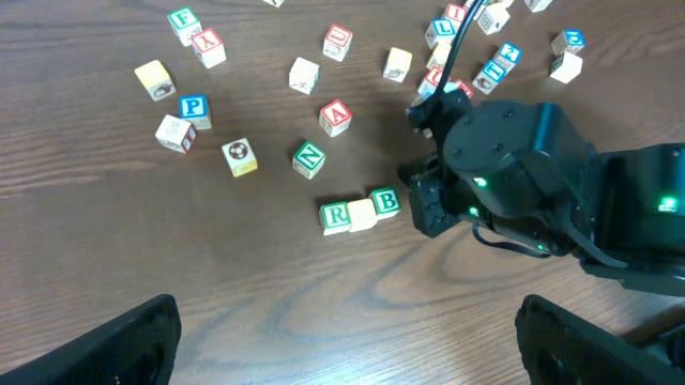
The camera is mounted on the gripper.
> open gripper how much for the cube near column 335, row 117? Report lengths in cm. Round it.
4 cm
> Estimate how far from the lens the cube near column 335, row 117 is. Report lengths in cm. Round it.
43 cm
